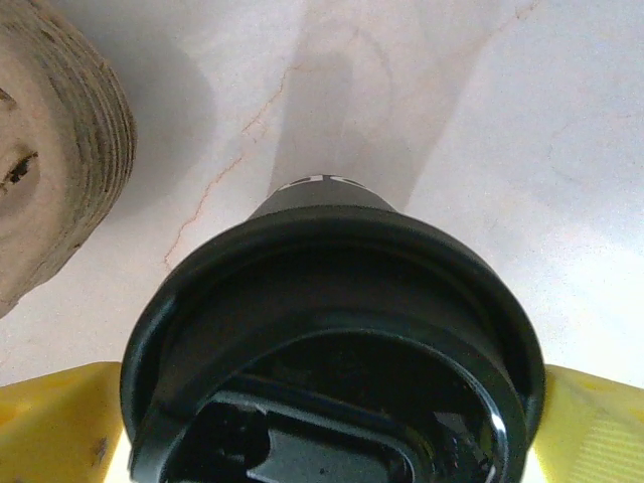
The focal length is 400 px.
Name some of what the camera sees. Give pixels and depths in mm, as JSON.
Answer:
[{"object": "black lid", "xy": [332, 333], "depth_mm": 65}]

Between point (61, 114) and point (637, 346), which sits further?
point (637, 346)

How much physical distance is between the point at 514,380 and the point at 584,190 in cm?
13.7

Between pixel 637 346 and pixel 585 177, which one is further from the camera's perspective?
pixel 637 346

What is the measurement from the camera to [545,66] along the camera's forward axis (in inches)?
6.28

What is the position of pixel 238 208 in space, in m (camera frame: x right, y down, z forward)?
(-0.037, -0.015, 0.180)

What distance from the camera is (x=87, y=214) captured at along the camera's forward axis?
0.369ft

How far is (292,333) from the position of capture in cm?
6.0

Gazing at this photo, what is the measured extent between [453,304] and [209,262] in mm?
44

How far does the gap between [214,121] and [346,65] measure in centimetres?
5.9

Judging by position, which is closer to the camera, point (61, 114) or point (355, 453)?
point (355, 453)

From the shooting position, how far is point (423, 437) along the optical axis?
0.070 metres

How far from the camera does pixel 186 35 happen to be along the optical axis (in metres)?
0.154

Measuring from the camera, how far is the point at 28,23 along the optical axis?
9.8 centimetres

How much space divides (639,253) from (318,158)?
0.534ft

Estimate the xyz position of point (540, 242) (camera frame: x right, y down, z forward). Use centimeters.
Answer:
(10.6, 0.0, 18.8)

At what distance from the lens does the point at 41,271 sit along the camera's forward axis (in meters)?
0.117

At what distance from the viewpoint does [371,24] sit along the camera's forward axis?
0.153 meters
